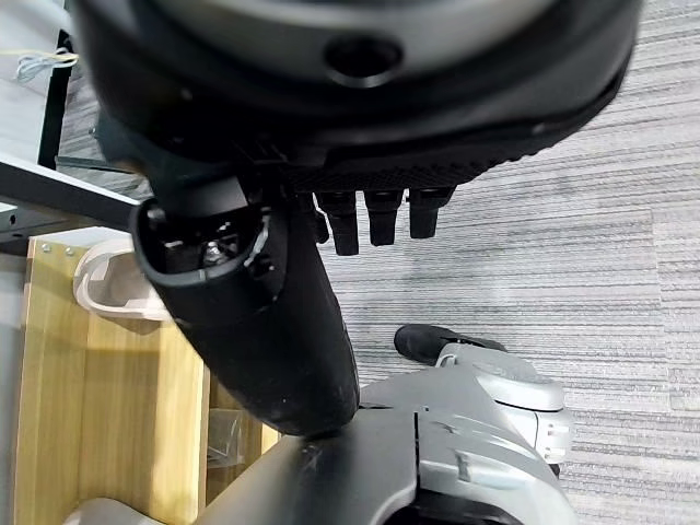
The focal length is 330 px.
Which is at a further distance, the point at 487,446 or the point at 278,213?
the point at 487,446

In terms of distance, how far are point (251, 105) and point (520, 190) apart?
613mm

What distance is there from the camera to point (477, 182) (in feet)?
1.94

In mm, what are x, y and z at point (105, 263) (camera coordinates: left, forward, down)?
(298, 409, -12)

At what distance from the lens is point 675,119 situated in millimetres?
502

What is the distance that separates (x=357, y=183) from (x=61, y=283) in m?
0.53

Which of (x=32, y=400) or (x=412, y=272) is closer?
(x=32, y=400)

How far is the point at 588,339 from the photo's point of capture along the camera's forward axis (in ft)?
1.67

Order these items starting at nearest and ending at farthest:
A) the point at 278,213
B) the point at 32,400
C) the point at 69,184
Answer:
the point at 278,213 < the point at 69,184 < the point at 32,400

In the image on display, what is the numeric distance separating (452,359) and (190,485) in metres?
0.35

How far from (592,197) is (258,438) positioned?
673mm

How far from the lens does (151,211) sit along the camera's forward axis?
6.4cm

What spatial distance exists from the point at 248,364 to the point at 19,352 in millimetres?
515

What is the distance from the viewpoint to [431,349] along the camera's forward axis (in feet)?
1.82

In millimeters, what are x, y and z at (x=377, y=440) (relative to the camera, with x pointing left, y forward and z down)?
(-10, 111, 56)

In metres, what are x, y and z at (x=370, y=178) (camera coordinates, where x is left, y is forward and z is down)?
(-0.005, 0.071, -0.020)

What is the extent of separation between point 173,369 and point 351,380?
1.359ft

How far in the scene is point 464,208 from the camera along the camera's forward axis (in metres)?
0.59

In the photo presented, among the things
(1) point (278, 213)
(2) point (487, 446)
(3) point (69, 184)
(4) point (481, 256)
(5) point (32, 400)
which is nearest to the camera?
(1) point (278, 213)

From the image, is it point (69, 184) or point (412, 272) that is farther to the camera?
point (412, 272)

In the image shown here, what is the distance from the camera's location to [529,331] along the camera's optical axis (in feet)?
1.75

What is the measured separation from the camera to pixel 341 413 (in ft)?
0.31

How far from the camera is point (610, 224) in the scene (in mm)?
516
